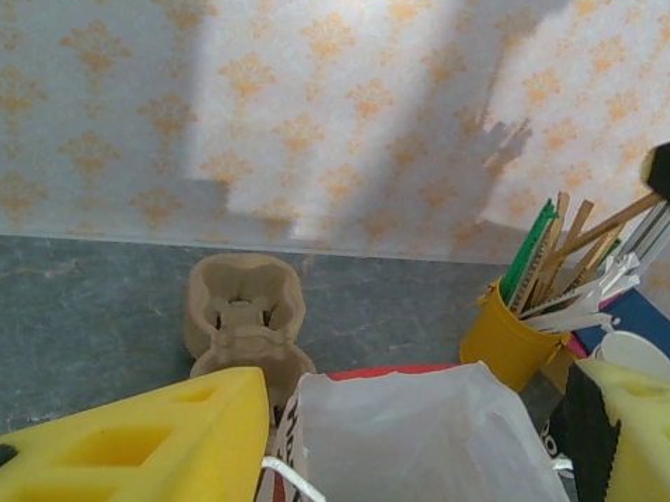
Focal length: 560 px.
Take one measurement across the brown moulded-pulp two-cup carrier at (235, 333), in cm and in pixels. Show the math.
Actual size ~ 10.5 cm
Endpoints: (186, 341), (302, 323)
Size in pixels = sqrt((302 - 186)**2 + (341 - 323)**2) = 117 px
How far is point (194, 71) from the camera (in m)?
0.57
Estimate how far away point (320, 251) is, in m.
0.77
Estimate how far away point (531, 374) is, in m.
0.65
